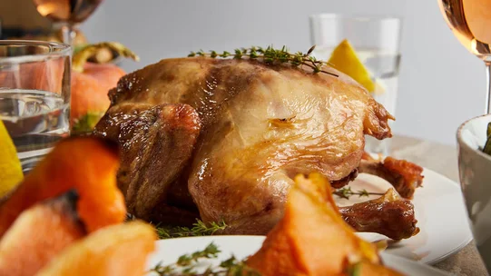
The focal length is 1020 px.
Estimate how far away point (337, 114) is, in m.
0.714
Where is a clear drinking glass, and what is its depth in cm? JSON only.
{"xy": [367, 50], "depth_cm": 95.5}
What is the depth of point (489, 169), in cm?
55.6
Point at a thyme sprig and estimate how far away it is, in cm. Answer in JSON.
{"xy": [271, 56], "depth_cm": 75.2}
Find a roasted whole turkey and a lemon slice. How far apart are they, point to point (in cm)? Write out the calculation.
Roasted whole turkey: at (248, 142), depth ~ 68.5 cm
Lemon slice: at (351, 64), depth ~ 90.3 cm
Gap in the image plane ~ 10.5 cm
Depth gap = 90.3 - 68.5 = 21.8 cm
Distance = sqrt(gap in the image plane**2 + depth gap**2) = sqrt(10.5**2 + 21.8**2) = 24.2 cm
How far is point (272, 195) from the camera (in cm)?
67.0
